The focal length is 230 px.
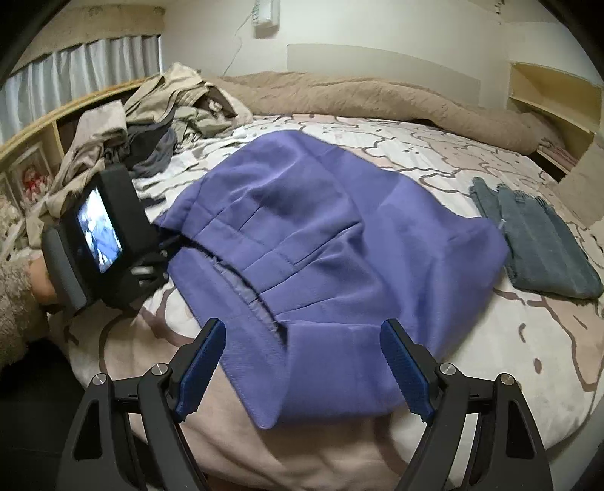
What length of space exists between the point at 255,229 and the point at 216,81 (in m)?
1.128

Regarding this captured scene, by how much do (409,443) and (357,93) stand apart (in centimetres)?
111.9

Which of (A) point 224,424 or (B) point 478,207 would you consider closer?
(A) point 224,424

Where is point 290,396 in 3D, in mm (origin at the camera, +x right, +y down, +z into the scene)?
(-7, 74, 110)

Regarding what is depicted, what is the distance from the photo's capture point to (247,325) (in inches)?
6.57

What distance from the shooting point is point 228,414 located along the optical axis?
0.119 m

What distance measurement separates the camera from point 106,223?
117mm

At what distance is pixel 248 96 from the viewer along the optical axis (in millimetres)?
864

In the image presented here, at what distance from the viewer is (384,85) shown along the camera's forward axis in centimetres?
77.7

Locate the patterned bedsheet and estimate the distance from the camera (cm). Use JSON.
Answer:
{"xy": [490, 340], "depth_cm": 14.3}

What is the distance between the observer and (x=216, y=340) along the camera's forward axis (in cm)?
9.4

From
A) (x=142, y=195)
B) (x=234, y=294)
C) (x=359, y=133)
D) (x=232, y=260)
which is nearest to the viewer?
(x=234, y=294)

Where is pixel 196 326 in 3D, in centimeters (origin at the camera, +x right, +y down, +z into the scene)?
(-8.7, 5.4, 16.9)

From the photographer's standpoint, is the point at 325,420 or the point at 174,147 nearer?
the point at 325,420

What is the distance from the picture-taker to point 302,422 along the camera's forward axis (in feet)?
0.355

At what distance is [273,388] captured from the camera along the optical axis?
0.429 feet

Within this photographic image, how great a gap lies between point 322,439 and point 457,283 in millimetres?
158

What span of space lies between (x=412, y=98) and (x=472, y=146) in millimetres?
334
